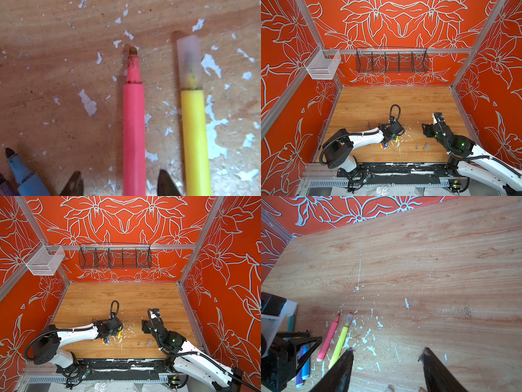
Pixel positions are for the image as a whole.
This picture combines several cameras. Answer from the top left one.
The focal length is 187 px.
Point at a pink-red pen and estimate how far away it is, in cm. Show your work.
Pixel: (133, 145)
Edges: (123, 146), (145, 146)
Size in the image = 145 - 123 = 22 px
True size ≈ 1.5 cm
Distance from the camera = focal length · true size / size in the image = 187 · 1.5 / 22 = 12.8 cm
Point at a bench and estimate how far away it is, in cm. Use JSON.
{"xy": [47, 1], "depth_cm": 15.3}
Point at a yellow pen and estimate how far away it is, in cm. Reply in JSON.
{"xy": [194, 145], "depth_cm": 12.5}
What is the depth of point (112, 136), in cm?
14.0
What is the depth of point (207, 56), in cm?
14.2
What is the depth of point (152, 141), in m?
0.138
